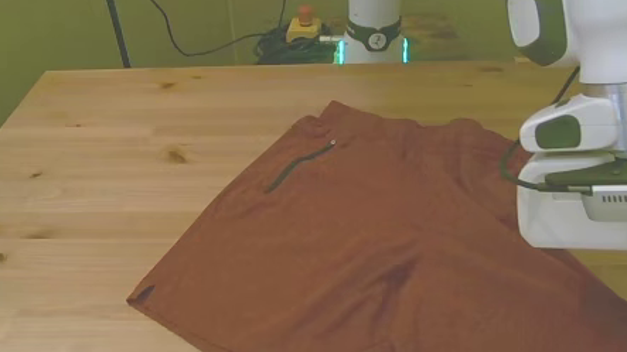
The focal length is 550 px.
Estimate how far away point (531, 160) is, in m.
0.407
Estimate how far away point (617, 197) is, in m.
0.386
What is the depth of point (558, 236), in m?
0.413
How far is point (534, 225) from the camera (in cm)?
42.1
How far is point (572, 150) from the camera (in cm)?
38.4
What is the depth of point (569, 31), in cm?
39.7
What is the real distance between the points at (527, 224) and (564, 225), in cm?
2.6
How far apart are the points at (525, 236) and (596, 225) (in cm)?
5.1
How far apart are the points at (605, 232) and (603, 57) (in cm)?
12.7
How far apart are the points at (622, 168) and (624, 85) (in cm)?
6.3
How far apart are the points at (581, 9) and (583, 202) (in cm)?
13.9
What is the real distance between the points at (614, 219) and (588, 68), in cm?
11.0
